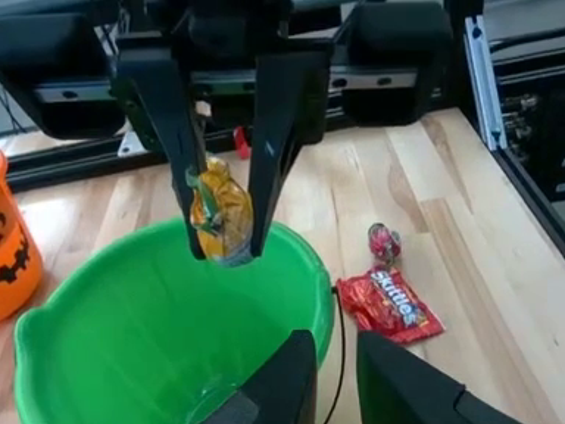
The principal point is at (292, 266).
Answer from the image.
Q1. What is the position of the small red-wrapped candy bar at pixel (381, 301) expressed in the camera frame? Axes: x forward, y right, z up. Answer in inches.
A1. [15.1, 2.8, -1.1]

